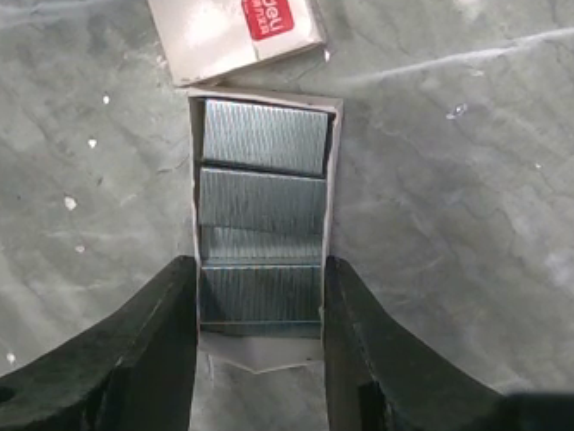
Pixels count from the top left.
pixel (538, 319) distance to camera (centimetres) ... 15
the small cardboard tray located at (259, 349) depth from viewpoint (centimetres) ... 15
viewer distance to the staples located at (264, 197) (centimetres) ... 14
depth of pixel (352, 230) (centimetres) ... 15
